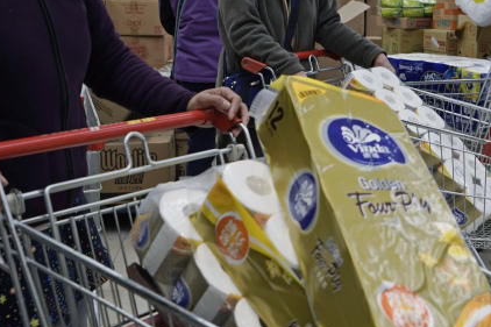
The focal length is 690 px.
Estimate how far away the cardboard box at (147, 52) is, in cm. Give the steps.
Edge pixels: (125, 44), (172, 44)
Physical span ≈ 29.6 cm
Apparent span = 172 - 125 = 47 px
Depth = focal length × physical span / apparent span = 690 × 29.6 / 47 = 434.6 cm
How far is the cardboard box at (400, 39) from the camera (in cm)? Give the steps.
Edge pixels: (381, 41), (423, 41)
Physical span ≈ 25.7 cm
Apparent span = 423 - 381 = 42 px
Depth = focal length × physical span / apparent span = 690 × 25.7 / 42 = 422.2 cm
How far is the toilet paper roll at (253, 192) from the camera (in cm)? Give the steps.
Edge pixels: (246, 159), (264, 218)
Physical span ≈ 8.8 cm
Apparent span = √((264 - 246)² + (218 - 159)²) = 62 px
Depth = focal length × physical span / apparent span = 690 × 8.8 / 62 = 97.9 cm
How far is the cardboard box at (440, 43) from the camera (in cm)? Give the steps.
Edge pixels: (423, 42), (458, 42)
Physical span ≈ 20.1 cm
Apparent span = 458 - 423 = 35 px
Depth = focal length × physical span / apparent span = 690 × 20.1 / 35 = 396.3 cm
